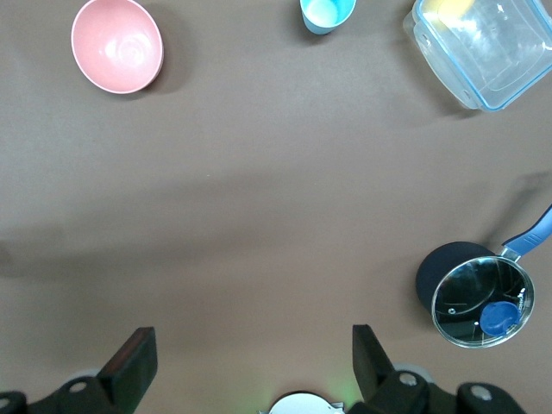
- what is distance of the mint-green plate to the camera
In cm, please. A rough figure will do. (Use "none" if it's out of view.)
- none
- Give a pixel on the pot, and its distance along the optical axis in cm. (Use "none" if it's out of view.)
- (478, 297), 60 cm
